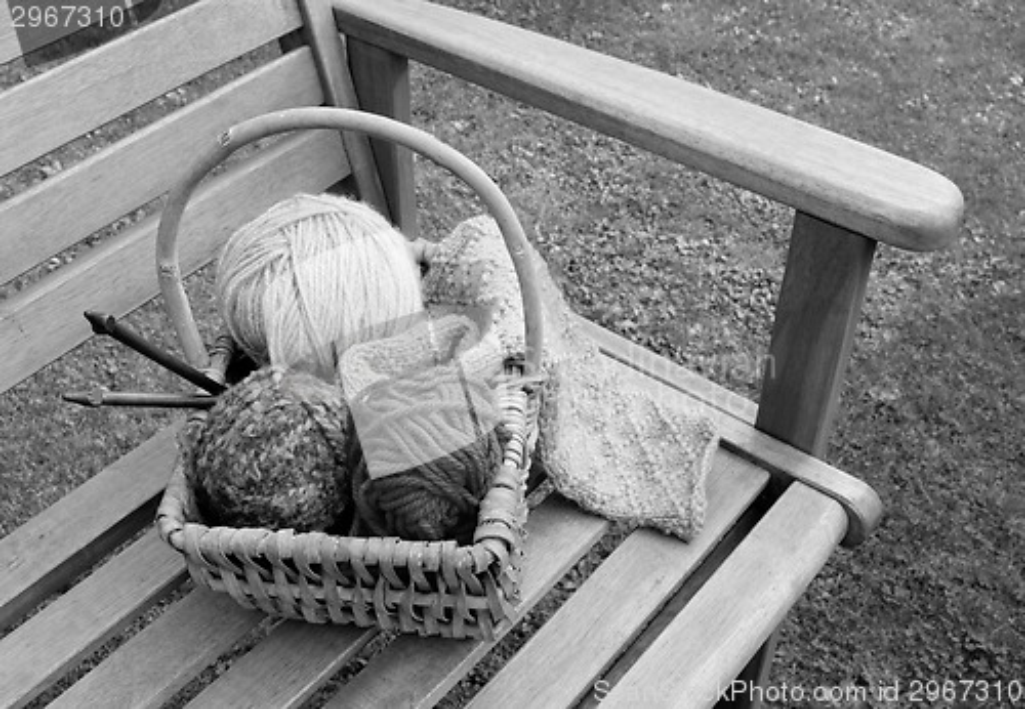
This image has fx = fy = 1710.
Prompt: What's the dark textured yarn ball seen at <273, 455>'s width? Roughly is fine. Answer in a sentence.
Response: The dark textured yarn ball seen at <273, 455> has a width of 12 cm.

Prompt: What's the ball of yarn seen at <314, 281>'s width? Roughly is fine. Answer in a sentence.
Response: The ball of yarn seen at <314, 281> has a width of 14 cm.

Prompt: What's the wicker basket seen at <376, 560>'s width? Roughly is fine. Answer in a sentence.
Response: The wicker basket seen at <376, 560> has a width of 25 cm.

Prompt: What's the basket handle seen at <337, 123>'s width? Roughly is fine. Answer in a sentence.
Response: The basket handle seen at <337, 123> has a width of 25 cm.

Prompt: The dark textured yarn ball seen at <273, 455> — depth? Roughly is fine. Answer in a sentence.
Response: The dark textured yarn ball seen at <273, 455> has a depth from the camera of 113 cm.

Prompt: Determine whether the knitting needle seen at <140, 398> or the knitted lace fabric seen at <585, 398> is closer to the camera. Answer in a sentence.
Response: Between the knitted lace fabric seen at <585, 398> and the knitting needle seen at <140, 398>, the nearer to the camera turns out to be the knitting needle.

